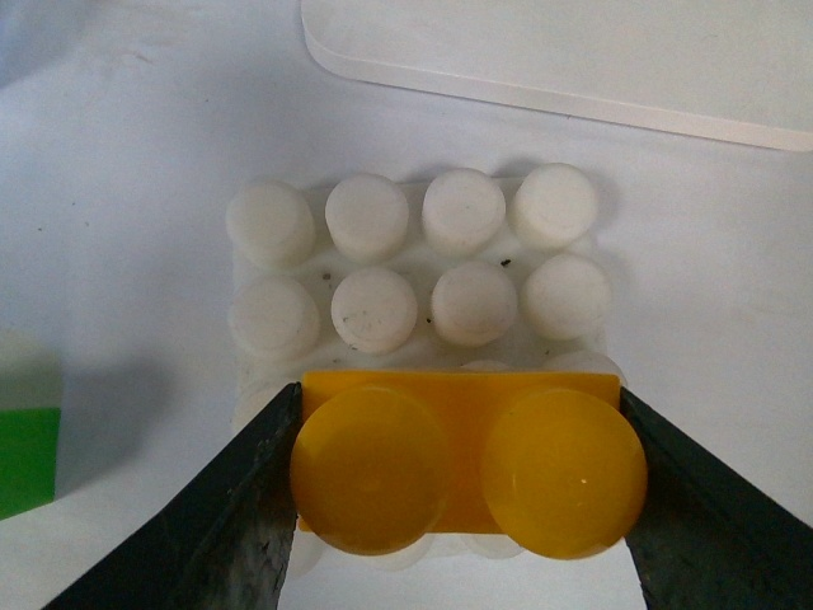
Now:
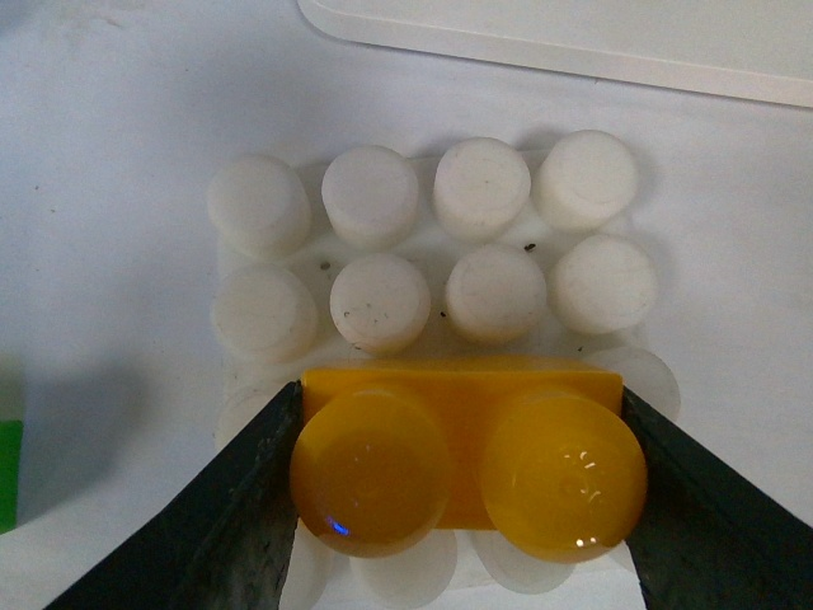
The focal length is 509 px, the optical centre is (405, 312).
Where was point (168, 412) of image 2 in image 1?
[187, 402]
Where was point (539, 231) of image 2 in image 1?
[513, 249]
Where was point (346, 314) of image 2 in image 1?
[345, 319]
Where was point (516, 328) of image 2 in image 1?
[490, 333]
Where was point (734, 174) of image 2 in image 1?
[686, 202]
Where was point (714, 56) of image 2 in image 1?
[666, 101]
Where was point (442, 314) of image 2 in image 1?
[428, 320]
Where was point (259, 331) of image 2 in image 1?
[271, 332]
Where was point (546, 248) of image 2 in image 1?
[519, 264]
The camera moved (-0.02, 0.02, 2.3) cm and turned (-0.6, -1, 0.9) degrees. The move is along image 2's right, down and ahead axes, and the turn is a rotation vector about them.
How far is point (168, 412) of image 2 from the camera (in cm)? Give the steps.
Match in image 1: (187, 402)
Lens distortion: small
Corrected for the turn = (187, 402) rotated by (0.6, 1, -0.9) degrees = (199, 399)
Parallax in x = 199 - 168 = 31 px
Pixels from centre = 199 - 405 = -206 px
Depth = (focal length × move right - pixels from centre × move ahead) / parallax = (509 × (-0.02) - (-206) × 2.3) / 31 = (-10.18 - (-473.8)) / 31 = 463.62 / 31 = 15.0 cm
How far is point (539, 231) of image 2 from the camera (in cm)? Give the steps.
Match in image 1: (513, 249)
Lens distortion: small
Corrected for the turn = (513, 249) rotated by (0.6, 1, -0.9) degrees = (521, 242)
Parallax in x = 521 - 539 = -18 px
Pixels from centre = 521 - 405 = 116 px
Depth = (focal length × move right - pixels from centre × move ahead) / parallax = (509 × (-0.02) - 116 × 2.3) / (-18) = (-10.18 - 266.8) / (-18) = -276.98 / (-18) = 15.4 cm
